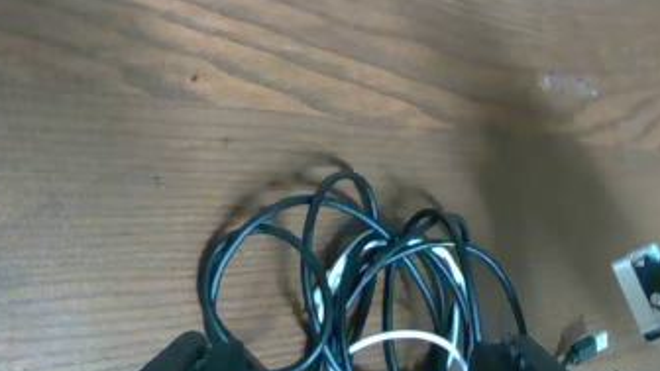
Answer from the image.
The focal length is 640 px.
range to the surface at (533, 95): 0.456m
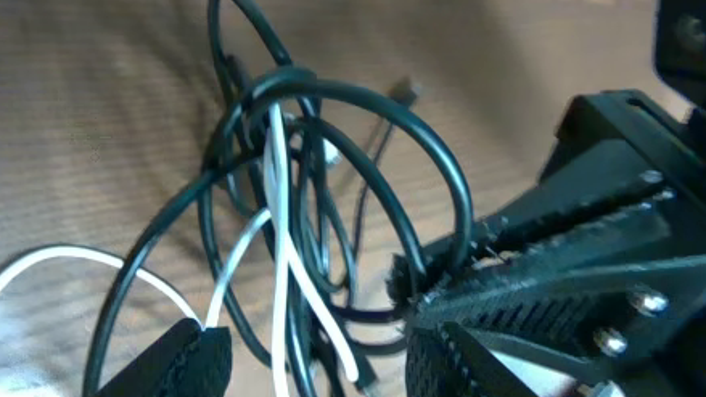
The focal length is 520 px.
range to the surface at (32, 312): 0.196m
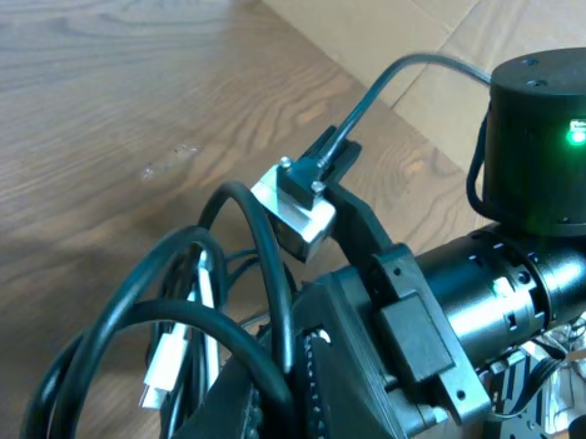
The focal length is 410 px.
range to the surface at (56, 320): 0.290m
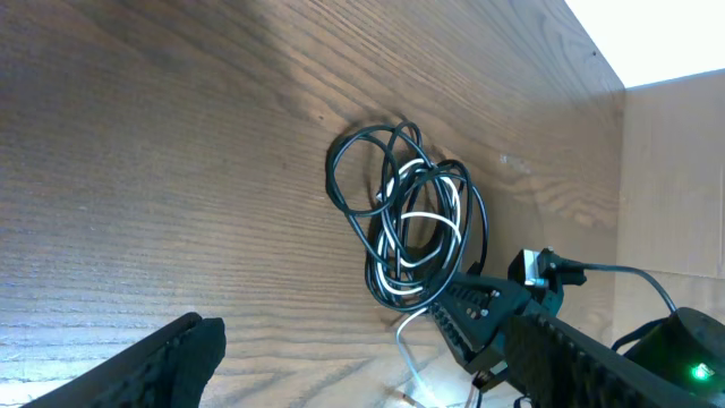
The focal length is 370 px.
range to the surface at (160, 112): 0.204m
